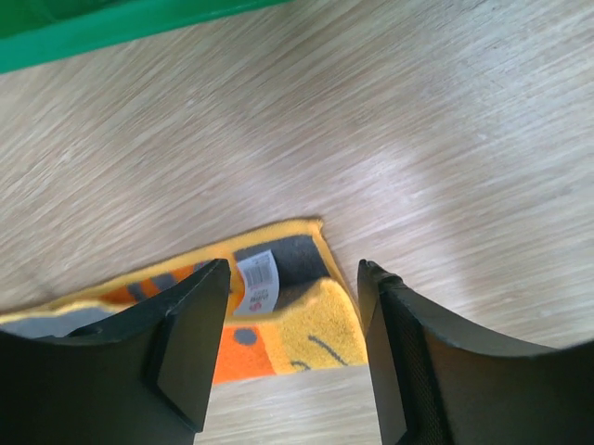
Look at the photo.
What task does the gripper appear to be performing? The gripper appears to be grasping or folding a piece of fabric on the table.
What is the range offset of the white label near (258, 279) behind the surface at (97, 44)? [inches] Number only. 4.6
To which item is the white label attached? The multicoloured cloth
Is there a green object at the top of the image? Yes, a green object is partly visible at the top left.
